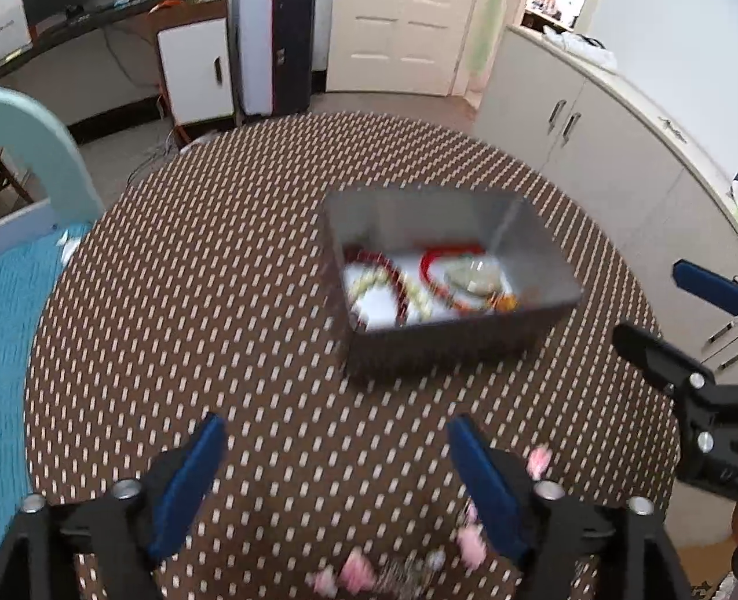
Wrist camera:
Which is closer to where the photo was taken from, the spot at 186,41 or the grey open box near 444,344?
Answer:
The grey open box near 444,344
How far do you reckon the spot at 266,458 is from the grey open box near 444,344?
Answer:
0.12 metres
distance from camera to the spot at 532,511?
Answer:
0.06 metres
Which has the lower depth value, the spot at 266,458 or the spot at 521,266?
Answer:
The spot at 266,458
